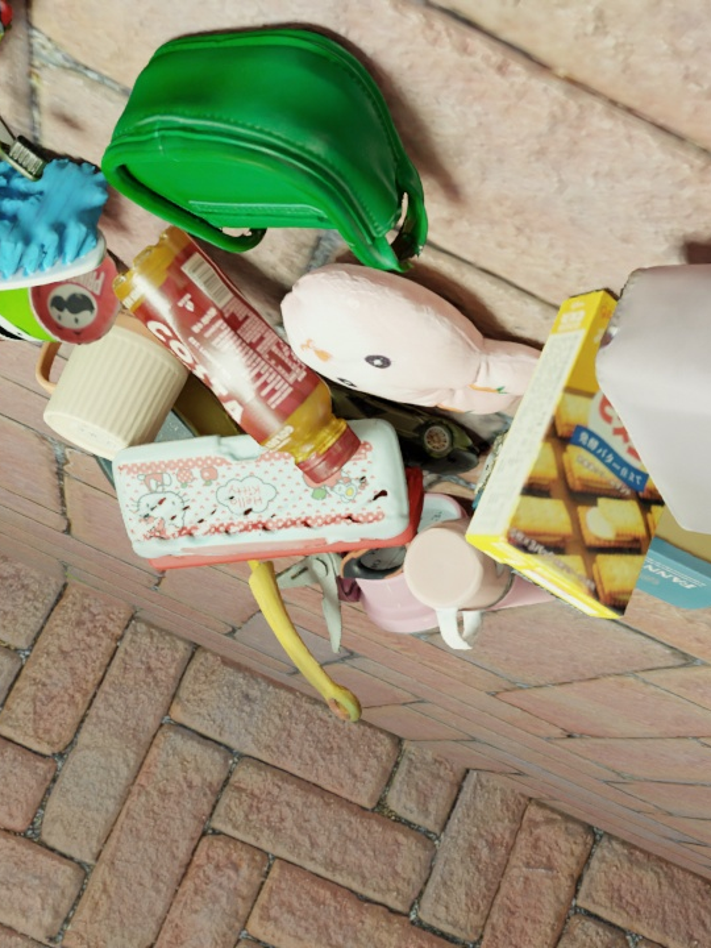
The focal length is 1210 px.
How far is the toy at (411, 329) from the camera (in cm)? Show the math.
Edge pixels: (285, 296), (526, 391)
Real size parallel to the image plane ≈ 14.8 cm
Apparent size = √((526 − 285)² + (391 − 296)²) = 259 px
Distance = focal length × real size / apparent size = 1210 × 14.8 / 259 = 69.1 cm
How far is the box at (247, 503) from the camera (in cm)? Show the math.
Edge pixels: (119, 509), (419, 476)
Real size parallel to the image plane ≈ 20.6 cm
Apparent size = √((419 − 119)² + (509 − 476)²) = 302 px
Distance = focal length × real size / apparent size = 1210 × 20.6 / 302 = 82.5 cm
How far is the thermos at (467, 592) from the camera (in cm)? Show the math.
Edge pixels: (409, 543), (475, 638)
Real size parallel to the image plane ≈ 8.2 cm
Apparent size = √((475 − 409)² + (638 − 543)²) = 116 px
Distance = focal length × real size / apparent size = 1210 × 8.2 / 116 = 85.5 cm
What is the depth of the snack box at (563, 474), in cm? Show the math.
Edge pixels: (615, 297), (493, 559)
Real size parallel to the image plane ≈ 14.3 cm
Apparent size = √((615 − 493)² + (559 − 297)²) = 289 px
Distance = focal length × real size / apparent size = 1210 × 14.3 / 289 = 59.9 cm
